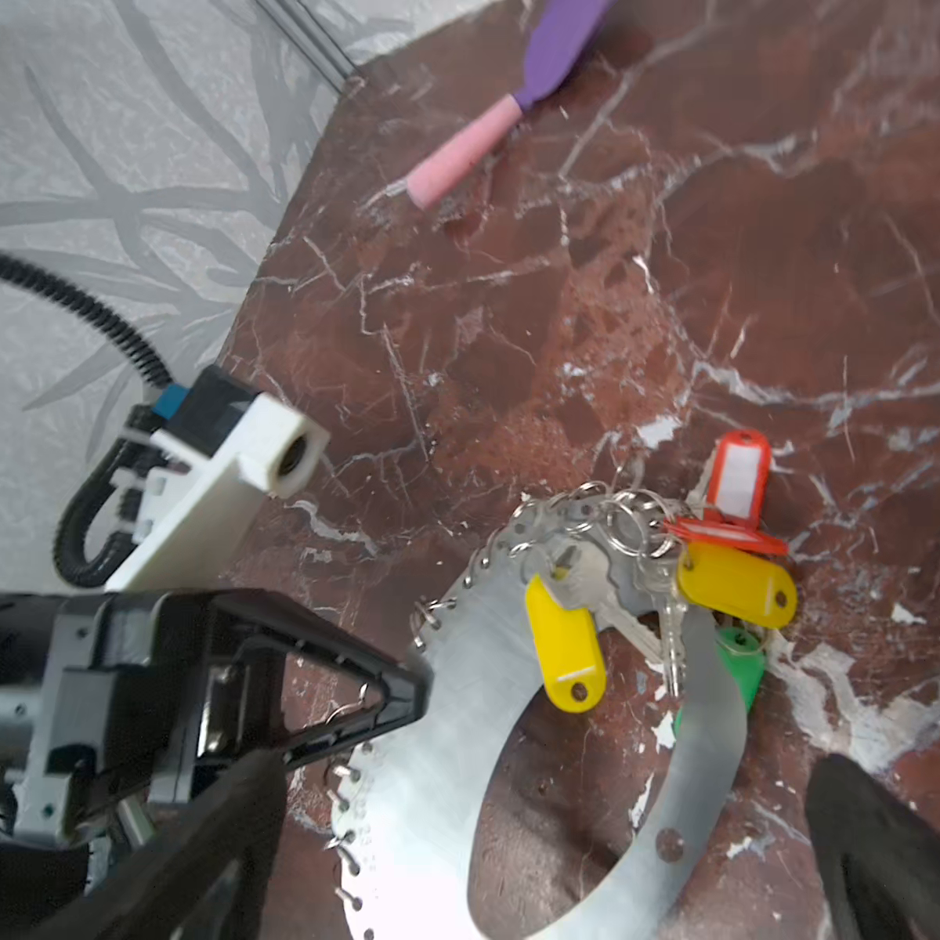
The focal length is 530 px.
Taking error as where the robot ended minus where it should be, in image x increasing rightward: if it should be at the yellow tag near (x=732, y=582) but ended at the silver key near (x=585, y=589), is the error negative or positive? Negative.
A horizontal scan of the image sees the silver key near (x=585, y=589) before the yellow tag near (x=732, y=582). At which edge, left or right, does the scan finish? Right.
